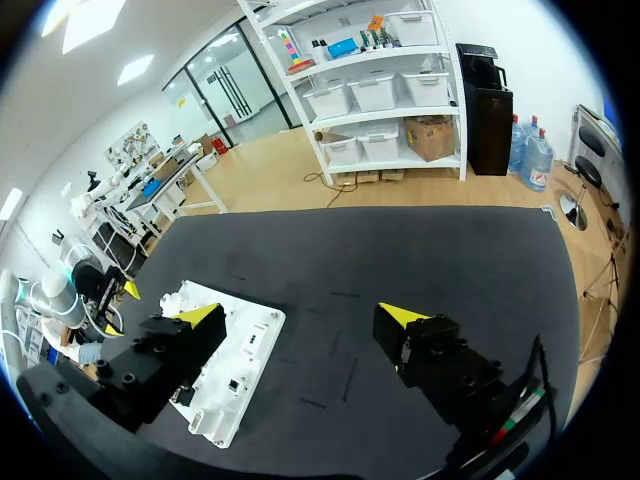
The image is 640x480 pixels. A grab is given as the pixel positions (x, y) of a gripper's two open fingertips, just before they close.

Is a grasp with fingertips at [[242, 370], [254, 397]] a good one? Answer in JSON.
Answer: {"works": false, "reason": "slips"}

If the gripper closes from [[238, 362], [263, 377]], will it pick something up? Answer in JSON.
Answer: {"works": false, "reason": "misses"}

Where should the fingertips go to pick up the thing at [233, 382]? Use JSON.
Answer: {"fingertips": [[238, 403], [241, 373]]}

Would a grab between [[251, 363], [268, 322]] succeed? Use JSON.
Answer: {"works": true}

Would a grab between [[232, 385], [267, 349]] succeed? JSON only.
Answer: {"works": false, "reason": "finger_hits_object"}

